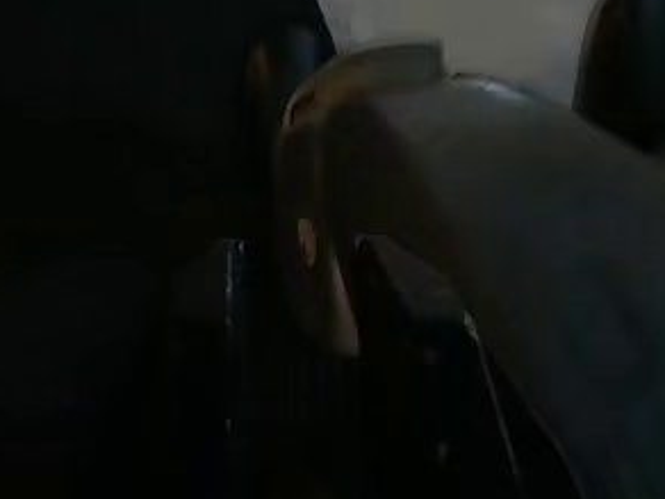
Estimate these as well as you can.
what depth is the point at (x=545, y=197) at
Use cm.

17.8 centimeters

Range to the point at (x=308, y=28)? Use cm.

63.1 centimeters

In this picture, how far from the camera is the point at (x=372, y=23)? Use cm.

65.2 centimeters

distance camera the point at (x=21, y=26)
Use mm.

583 millimeters

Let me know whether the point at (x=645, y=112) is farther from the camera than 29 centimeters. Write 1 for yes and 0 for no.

1

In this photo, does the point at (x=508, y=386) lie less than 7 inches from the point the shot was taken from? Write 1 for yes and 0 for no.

1

